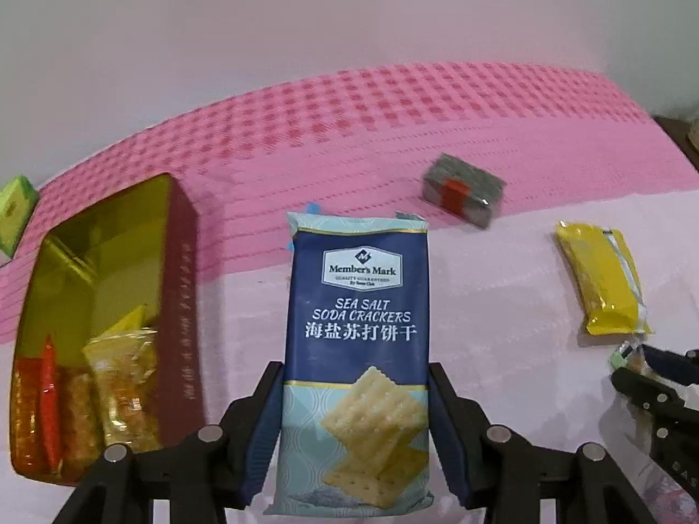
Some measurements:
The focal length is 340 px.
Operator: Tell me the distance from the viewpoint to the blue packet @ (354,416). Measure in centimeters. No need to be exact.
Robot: 10 cm.
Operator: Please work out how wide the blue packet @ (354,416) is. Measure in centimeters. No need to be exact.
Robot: 5 cm.
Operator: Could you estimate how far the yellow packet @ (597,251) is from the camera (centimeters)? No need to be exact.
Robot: 20 cm.
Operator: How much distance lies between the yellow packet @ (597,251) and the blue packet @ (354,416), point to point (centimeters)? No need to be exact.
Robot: 22 cm.
